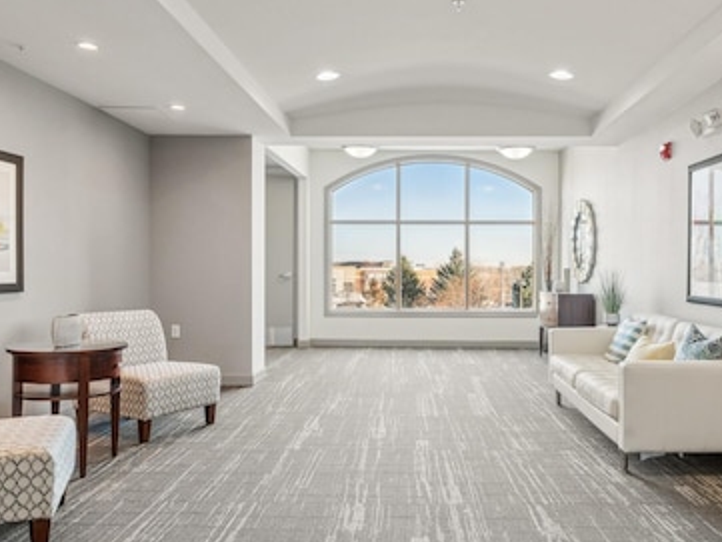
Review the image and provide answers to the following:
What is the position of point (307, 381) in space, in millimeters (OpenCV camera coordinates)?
(-541, 1143, 7075)

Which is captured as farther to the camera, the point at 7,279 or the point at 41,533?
the point at 7,279

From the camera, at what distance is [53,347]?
4.38 m

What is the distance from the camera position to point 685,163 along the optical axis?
5152mm

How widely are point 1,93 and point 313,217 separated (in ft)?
18.4

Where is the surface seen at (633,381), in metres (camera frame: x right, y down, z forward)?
(1.55, 0.62, 3.72)

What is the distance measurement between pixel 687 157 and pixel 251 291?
406cm

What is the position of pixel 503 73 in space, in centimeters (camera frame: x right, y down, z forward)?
(115, -159, 539)

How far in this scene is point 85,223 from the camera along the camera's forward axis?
18.3 feet

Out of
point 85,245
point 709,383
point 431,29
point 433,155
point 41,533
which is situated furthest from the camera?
point 433,155

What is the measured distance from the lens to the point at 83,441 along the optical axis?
4073 millimetres

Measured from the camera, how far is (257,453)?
4422 millimetres

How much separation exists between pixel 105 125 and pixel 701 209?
4837 mm

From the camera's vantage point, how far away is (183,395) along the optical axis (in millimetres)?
4935

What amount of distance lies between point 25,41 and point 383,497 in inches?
130

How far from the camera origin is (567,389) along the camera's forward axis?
5194 millimetres

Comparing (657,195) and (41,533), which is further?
(657,195)

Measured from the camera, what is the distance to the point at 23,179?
15.6ft

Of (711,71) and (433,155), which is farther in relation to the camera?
(433,155)

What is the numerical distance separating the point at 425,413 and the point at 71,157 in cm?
341

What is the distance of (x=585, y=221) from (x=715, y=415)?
479 cm

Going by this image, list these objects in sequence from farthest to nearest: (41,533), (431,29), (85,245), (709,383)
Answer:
1. (85,245)
2. (431,29)
3. (709,383)
4. (41,533)

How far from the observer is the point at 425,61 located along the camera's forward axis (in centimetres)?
516
